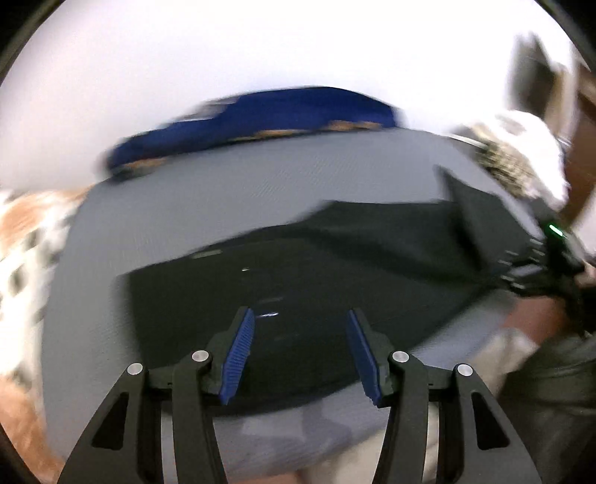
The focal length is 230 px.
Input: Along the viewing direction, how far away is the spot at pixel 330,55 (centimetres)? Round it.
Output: 45 centimetres
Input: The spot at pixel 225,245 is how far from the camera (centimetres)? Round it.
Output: 28 centimetres
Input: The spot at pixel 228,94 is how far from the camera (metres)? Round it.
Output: 0.46 metres
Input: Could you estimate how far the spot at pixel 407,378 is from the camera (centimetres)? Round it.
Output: 6 centimetres
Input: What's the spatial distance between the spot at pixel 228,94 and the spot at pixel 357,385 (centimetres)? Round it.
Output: 63 centimetres
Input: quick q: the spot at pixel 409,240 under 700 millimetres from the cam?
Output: yep
